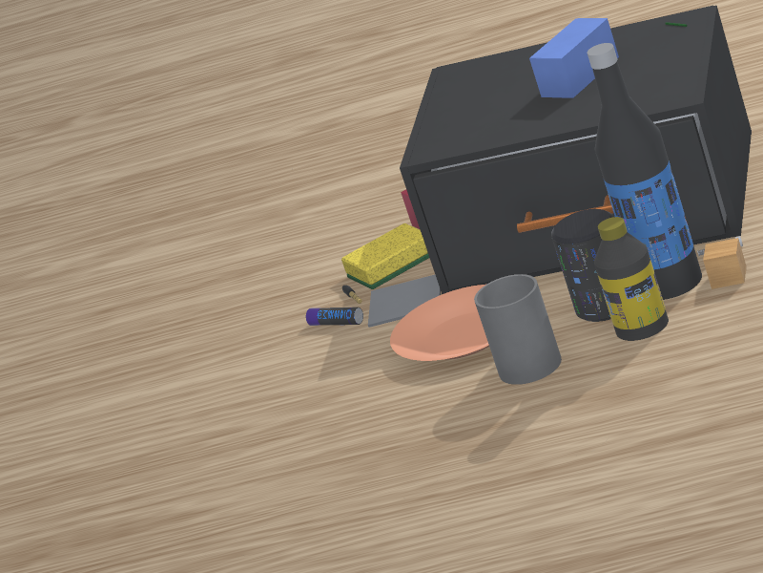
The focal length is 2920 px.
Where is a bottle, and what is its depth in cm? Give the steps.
Location: (642, 179)
Opposite edges: (599, 45), (674, 296)
Apparent size = sqrt((674 - 599)^2 + (296 - 45)^2) = 262 px
Physical size: about 30.6 cm
Depth = focal length * physical size / apparent size = 2920 * 30.6 / 262 = 341.0 cm
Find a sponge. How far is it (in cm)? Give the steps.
Location: (386, 257)
Opposite edges: (349, 278), (421, 237)
Apparent size = sqrt((421 - 349)^2 + (278 - 237)^2) = 83 px
Physical size: about 10.3 cm
Depth = focal length * physical size / apparent size = 2920 * 10.3 / 83 = 362.4 cm
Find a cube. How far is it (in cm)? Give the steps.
Location: (725, 263)
Opposite edges: (720, 242), (729, 285)
Apparent size = sqrt((729 - 720)^2 + (285 - 242)^2) = 44 px
Physical size: about 5.0 cm
Depth = focal length * physical size / apparent size = 2920 * 5.0 / 44 = 331.8 cm
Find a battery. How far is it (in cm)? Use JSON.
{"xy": [334, 316], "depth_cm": 350.5}
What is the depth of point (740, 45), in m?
3.88
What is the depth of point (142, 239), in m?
3.93
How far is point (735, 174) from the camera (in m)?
3.45
